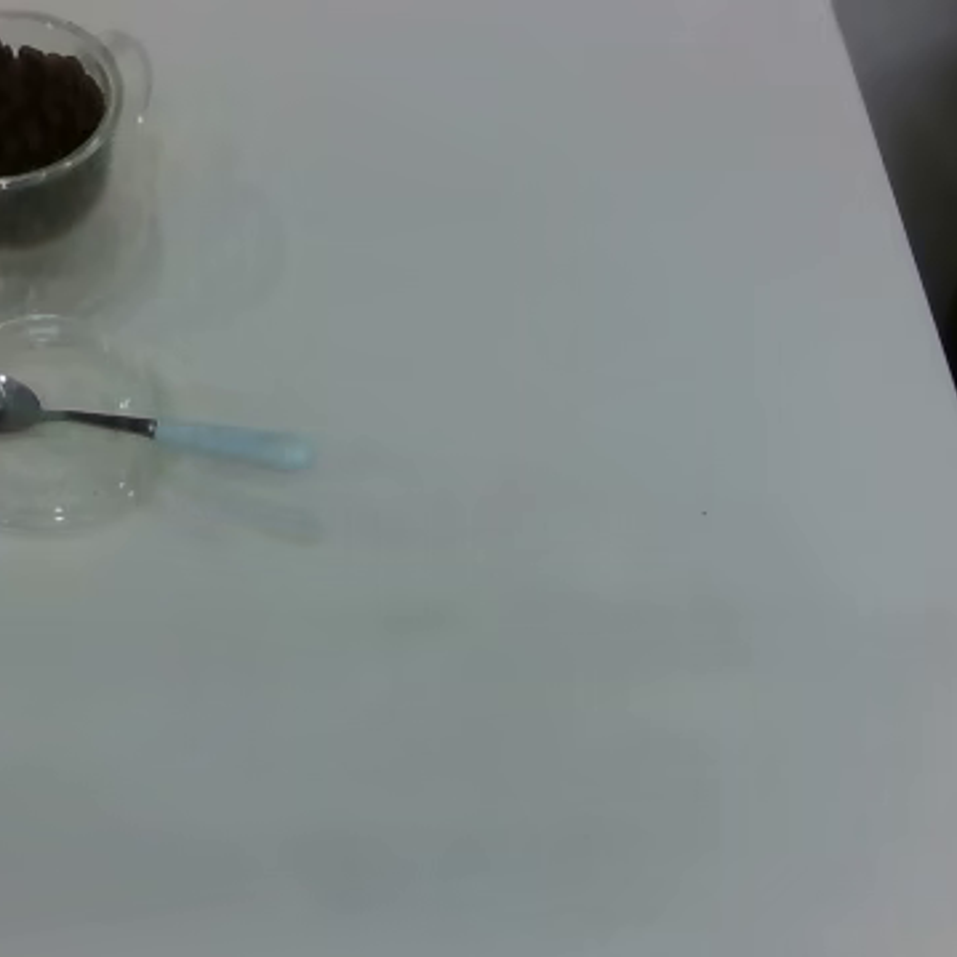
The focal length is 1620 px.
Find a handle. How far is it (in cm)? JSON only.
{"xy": [278, 451], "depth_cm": 57.0}
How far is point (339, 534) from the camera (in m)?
0.56
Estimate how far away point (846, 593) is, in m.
0.55
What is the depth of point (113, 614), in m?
0.54
